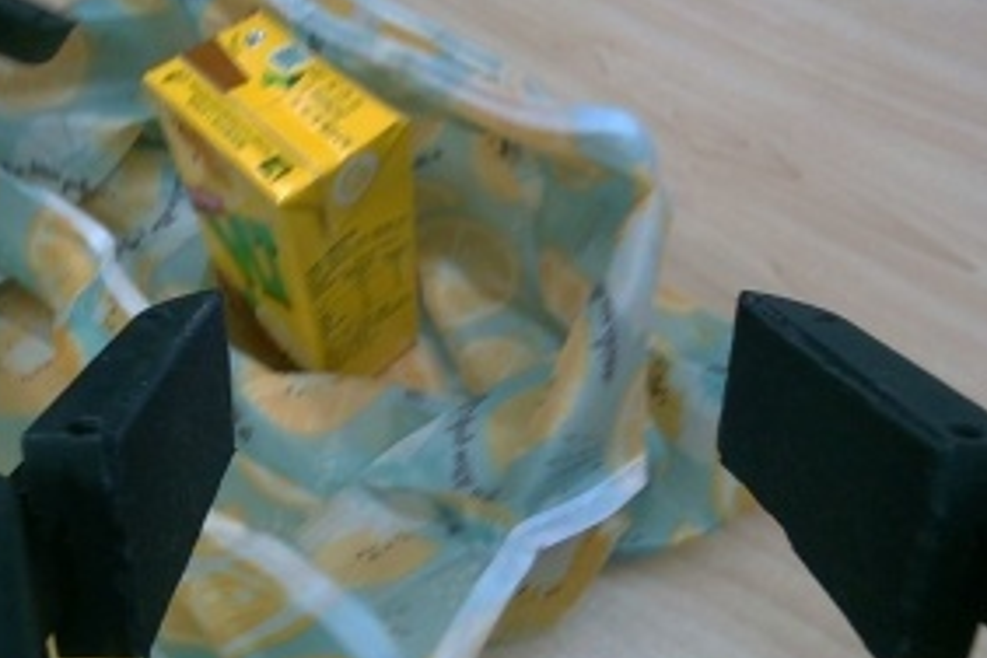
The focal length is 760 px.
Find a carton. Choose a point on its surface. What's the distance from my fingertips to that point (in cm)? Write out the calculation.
Where the fingertips would meet: at (471, 334), depth ~ 11.2 cm
Carton: at (302, 201), depth ~ 17.9 cm
Ahead = object depth - fingertip depth = 17.9 - 11.2 = 6.7 cm
Right of the fingertips ~ -3.4 cm
Down from the fingertips ~ -2.7 cm
Straight-line distance = sqrt(ahead**2 + right**2 + down**2) = sqrt(6.7**2 + (-3.4)**2 + (-2.7)**2) = 8.0 cm
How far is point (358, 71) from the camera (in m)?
0.231
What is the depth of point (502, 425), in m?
0.219
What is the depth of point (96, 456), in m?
0.065
